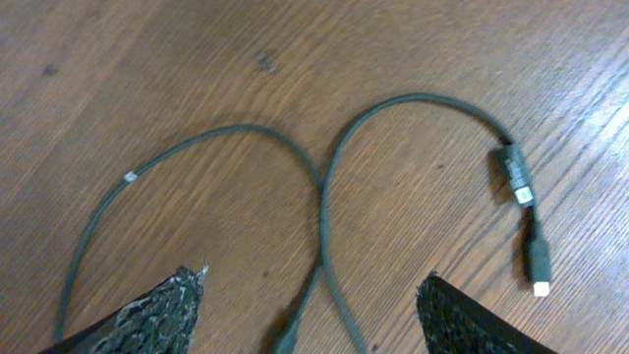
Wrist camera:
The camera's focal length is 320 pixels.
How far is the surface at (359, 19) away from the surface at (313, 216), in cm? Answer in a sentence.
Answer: Measured point to point, the surface at (359, 19) and the surface at (313, 216) are 12.5 cm apart.
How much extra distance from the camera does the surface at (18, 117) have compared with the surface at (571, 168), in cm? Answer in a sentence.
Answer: The distance from the camera to the surface at (18, 117) exceeds that to the surface at (571, 168) by 2.8 cm.
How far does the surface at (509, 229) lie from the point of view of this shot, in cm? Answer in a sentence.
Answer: Relative to the camera, the surface at (509, 229) sits at a depth of 18.5 cm.
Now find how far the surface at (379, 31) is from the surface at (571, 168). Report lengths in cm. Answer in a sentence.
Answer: Measured point to point, the surface at (571, 168) and the surface at (379, 31) are 13.9 cm apart.
